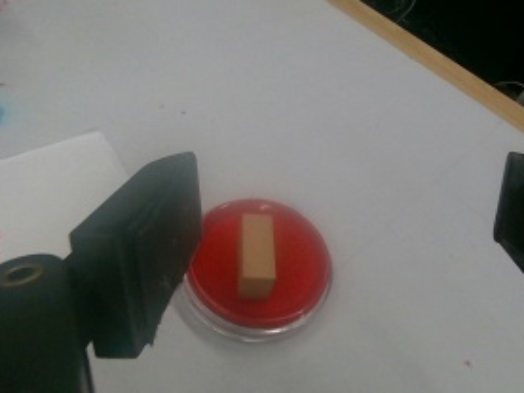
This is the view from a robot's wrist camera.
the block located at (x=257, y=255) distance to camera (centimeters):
19
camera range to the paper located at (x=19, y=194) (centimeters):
22
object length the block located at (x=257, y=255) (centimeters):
4
